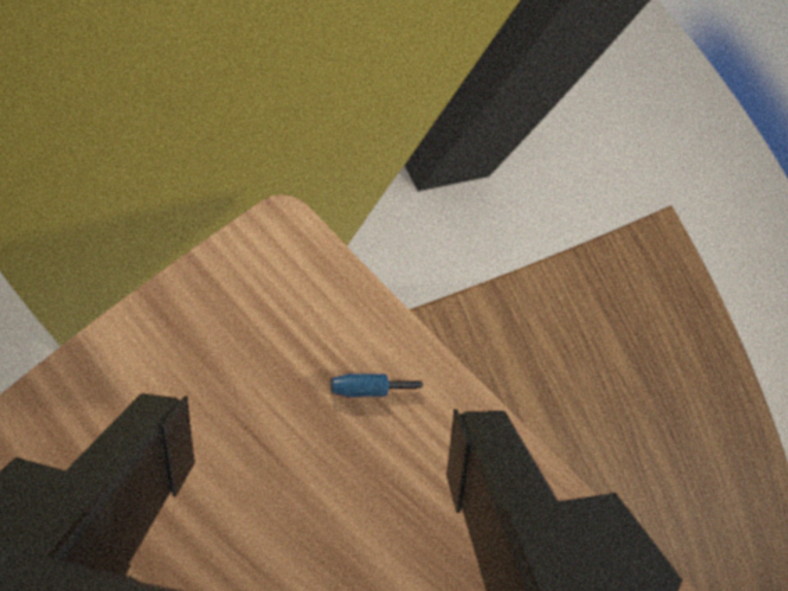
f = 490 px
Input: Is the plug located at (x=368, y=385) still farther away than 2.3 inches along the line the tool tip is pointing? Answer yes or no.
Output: yes
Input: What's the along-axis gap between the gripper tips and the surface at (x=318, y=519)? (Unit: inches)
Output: Something like 1.7 inches.
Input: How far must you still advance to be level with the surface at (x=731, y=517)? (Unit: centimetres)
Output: 9.7 centimetres from the fingertips.
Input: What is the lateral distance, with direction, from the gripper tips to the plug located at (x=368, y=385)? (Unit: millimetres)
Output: Something like 15 millimetres right.
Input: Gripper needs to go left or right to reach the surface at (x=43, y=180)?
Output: left
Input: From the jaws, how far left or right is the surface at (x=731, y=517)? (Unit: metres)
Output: It's 0.273 metres right.
